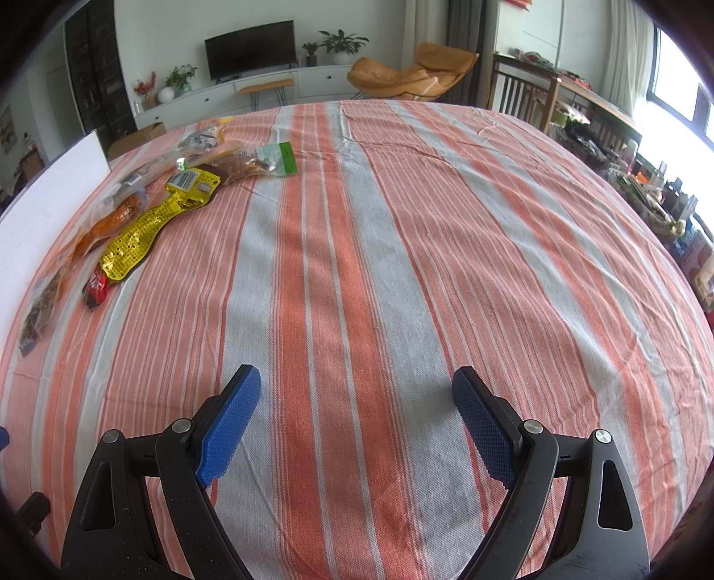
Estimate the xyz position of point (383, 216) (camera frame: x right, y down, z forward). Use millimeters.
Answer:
(21, -56, 188)

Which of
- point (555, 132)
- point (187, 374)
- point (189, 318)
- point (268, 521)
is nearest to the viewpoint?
point (268, 521)

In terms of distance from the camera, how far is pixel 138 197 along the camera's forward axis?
0.20 m

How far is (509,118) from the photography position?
433 millimetres

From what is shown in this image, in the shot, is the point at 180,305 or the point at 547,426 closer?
the point at 547,426

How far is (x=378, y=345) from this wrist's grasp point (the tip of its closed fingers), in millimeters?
17

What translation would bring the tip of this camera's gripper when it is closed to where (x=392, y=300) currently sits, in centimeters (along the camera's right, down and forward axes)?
(1.9, -3.4, 1.5)

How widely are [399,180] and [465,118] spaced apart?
0.981 feet

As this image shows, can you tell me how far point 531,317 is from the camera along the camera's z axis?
0.13 meters

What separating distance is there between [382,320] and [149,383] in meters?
0.13

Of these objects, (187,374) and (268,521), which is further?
(187,374)

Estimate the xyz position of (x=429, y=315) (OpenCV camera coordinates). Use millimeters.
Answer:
(39, 10, 138)

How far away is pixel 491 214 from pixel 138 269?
0.28 meters

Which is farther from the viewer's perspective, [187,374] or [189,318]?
[189,318]

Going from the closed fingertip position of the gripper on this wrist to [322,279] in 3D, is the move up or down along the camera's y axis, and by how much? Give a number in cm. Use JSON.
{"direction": "up", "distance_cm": 4.6}

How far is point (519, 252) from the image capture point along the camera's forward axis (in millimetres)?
167

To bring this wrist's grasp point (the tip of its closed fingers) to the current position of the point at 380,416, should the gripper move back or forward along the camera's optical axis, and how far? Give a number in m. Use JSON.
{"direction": "back", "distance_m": 0.022}

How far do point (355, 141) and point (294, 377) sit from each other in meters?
0.27

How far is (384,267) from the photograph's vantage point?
6.23 inches

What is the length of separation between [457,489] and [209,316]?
0.15 metres

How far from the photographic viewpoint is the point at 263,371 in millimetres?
120

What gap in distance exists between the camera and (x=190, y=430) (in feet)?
0.21

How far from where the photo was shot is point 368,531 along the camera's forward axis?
0.252ft

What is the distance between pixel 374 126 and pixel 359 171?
14.3cm

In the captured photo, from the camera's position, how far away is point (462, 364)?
121 millimetres

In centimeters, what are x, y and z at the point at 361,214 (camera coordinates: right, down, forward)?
(0.6, -5.8, 19.0)

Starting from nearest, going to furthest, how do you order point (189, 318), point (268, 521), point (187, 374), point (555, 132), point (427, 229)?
point (268, 521) < point (187, 374) < point (189, 318) < point (427, 229) < point (555, 132)
